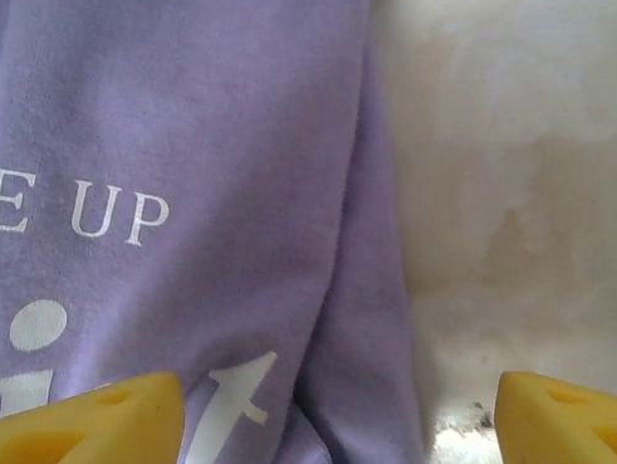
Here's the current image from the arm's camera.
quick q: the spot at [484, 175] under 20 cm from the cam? Yes
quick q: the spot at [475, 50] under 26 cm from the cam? Yes
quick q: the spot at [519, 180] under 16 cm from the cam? Yes
